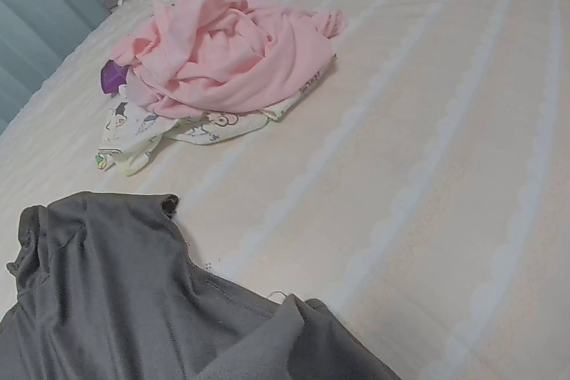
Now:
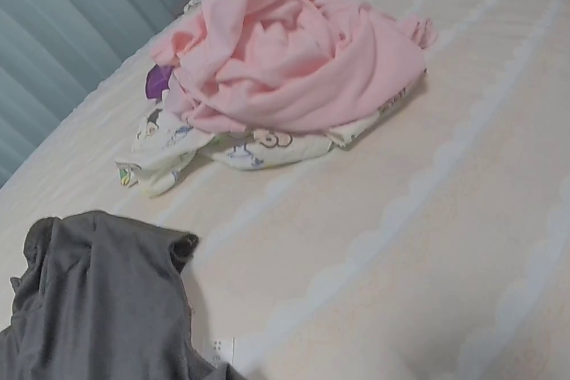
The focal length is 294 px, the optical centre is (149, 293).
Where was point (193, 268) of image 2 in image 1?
[178, 219]
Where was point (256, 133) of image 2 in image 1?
[211, 116]
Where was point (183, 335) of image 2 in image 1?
[184, 262]
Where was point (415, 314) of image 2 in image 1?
[337, 220]
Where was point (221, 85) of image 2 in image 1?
[181, 82]
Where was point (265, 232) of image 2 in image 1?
[228, 186]
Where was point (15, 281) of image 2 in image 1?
[11, 266]
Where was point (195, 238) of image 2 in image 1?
[176, 198]
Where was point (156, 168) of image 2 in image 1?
[133, 151]
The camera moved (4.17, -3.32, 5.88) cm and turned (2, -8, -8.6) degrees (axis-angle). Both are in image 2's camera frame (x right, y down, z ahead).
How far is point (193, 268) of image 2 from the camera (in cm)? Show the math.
In image 1: (178, 219)
Lens distortion: small
With the camera's turn undone = (178, 219) rotated by (-2, 8, 8.6) degrees = (230, 236)
Disparity in x = 230 - 193 = 37 px
Pixels from centre = 230 - 149 = 81 px
Depth = (focal length · move right - pixels from centre · move ahead) / disparity = (294 · 4.17 - 81 · 5.88) / 37 = (1225.98 - 476.28) / 37 = 749.7 / 37 = 20.3 cm
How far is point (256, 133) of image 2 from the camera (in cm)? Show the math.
In image 1: (211, 116)
Lens distortion: too large to triangulate
Depth ≈ 19.8 cm
